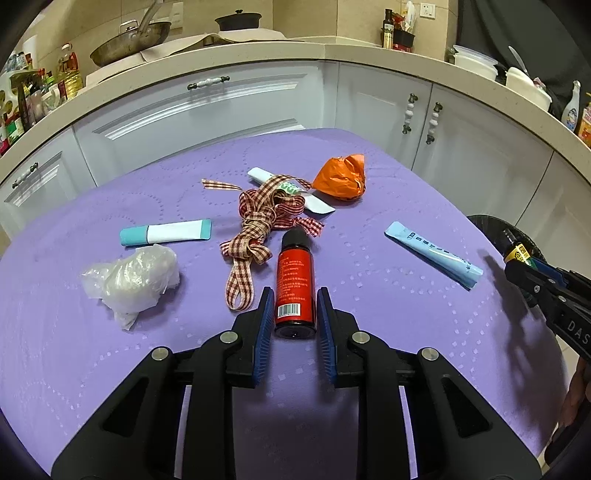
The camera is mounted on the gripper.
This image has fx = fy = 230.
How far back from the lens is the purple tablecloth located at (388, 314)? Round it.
Approximately 13 centimeters.

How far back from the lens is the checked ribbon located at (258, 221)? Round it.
Approximately 16 centimeters.

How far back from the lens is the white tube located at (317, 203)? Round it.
Approximately 19 centimeters.

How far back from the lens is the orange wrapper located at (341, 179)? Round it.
Approximately 19 centimeters.

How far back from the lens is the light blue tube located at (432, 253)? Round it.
Approximately 15 centimeters.

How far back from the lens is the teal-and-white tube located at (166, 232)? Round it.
Approximately 17 centimeters.

